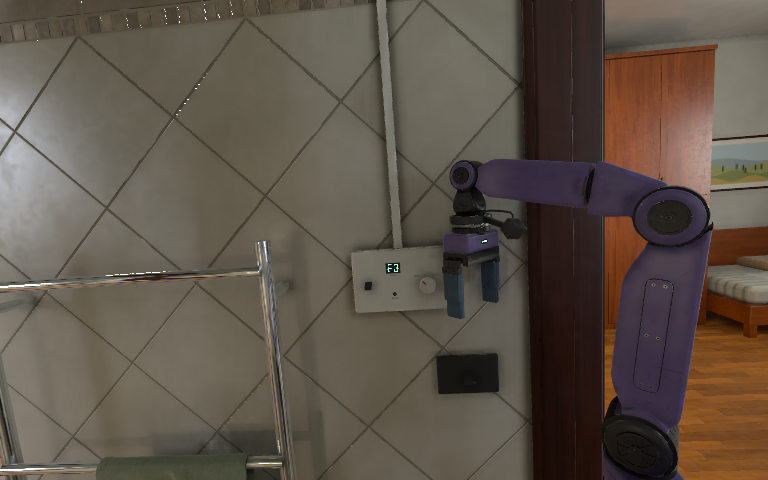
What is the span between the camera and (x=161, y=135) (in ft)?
2.212

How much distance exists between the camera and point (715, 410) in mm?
2182

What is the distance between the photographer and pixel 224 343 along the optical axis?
718 mm

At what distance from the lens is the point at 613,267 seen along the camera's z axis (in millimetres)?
3412

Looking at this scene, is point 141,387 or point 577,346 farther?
point 141,387

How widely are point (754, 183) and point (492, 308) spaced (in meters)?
4.982

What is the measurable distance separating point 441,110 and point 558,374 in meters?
0.542

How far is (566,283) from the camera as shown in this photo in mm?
644

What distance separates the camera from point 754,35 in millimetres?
3644

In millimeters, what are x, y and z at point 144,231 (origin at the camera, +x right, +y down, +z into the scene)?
(-477, -17, 698)

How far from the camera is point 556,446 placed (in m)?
0.683

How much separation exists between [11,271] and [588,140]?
1.158 metres

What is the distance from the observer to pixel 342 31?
633mm

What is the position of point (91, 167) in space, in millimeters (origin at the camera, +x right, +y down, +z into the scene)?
(-574, -142, 688)

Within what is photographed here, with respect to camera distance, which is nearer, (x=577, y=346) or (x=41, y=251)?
(x=577, y=346)

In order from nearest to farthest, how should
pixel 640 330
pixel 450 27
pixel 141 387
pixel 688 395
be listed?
pixel 640 330, pixel 450 27, pixel 141 387, pixel 688 395

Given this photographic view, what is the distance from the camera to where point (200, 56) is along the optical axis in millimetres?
652

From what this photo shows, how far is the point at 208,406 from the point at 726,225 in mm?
5244

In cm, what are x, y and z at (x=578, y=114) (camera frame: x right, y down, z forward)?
(34.0, -21.9, 61.3)

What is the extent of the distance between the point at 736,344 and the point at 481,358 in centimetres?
371.2

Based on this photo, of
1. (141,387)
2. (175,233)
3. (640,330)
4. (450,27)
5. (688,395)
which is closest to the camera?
(640,330)

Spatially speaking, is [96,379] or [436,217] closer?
[436,217]

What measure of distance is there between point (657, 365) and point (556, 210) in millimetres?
290
